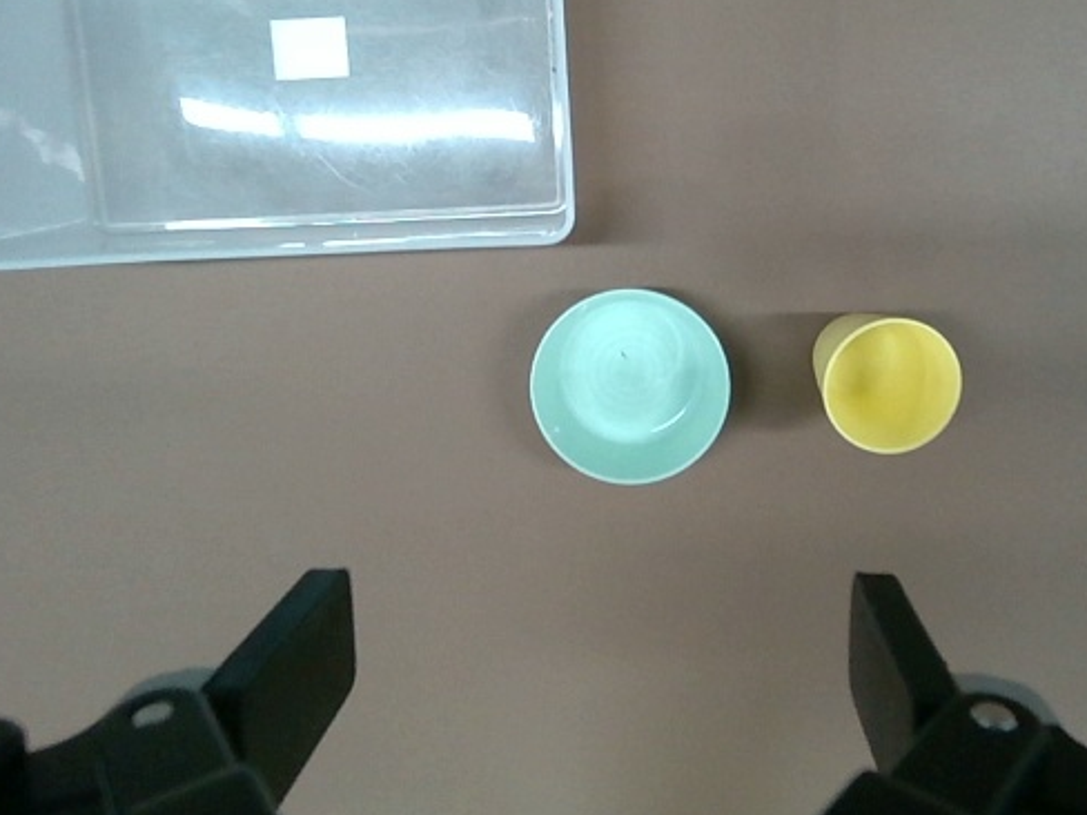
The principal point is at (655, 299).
Prompt: Please state where the yellow cup is relative to the camera as three numbers (x, y, z) in inches, using axes x right, y down, z forward.
Response: (5.7, 1.7, 21.3)

